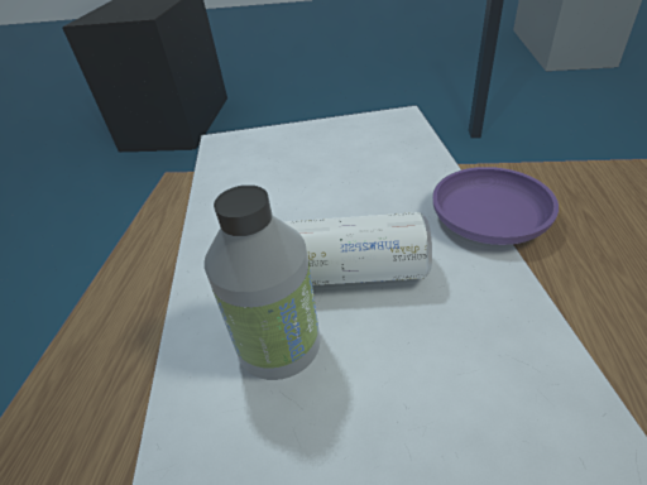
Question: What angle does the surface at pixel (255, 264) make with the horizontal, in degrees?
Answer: 55

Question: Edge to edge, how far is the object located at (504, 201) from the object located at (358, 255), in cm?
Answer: 2.8

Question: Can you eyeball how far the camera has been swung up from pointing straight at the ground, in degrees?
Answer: 49

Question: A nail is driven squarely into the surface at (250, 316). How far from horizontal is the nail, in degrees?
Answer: 0

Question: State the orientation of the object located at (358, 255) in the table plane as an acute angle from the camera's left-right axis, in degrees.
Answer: 0

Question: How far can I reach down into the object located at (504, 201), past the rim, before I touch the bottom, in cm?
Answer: 1.6

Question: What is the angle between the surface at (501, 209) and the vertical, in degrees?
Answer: 90

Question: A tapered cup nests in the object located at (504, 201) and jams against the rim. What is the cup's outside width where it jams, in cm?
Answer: 9.9

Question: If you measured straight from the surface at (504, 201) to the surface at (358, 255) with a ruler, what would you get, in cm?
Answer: 17.9

